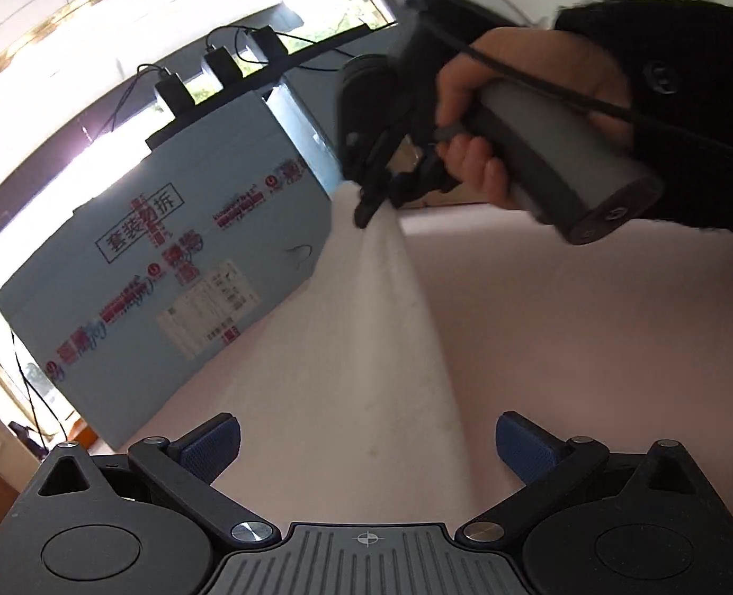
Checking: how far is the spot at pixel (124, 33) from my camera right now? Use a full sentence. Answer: Along the camera's viewing axis, the spot at pixel (124, 33) is 221.4 cm out.
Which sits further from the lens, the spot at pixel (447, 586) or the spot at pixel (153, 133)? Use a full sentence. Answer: Between the spot at pixel (447, 586) and the spot at pixel (153, 133), the one that lies farther from the camera is the spot at pixel (153, 133).
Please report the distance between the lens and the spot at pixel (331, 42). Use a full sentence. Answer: From where the picture was taken, the spot at pixel (331, 42) is about 54.7 cm away.
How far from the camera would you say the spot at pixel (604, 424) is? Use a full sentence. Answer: Relative to the camera, the spot at pixel (604, 424) sits at a depth of 12.4 cm.
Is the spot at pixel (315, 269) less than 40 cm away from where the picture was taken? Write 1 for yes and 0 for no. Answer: 0
